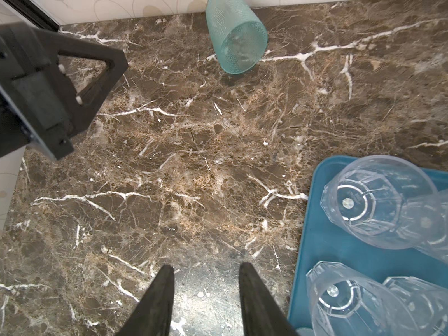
Would a small leftward shift of the gripper, as seen by the wrist camera, take it away from or toward the frosted tumbler seen at <379, 200>? Answer in JSON.
Answer:
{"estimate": "away from"}
Suppose the picture is shown in a mirror. Does the blue tray seen at <327, 244> then appear on the left? Answer in JSON.
Answer:
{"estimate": "yes"}
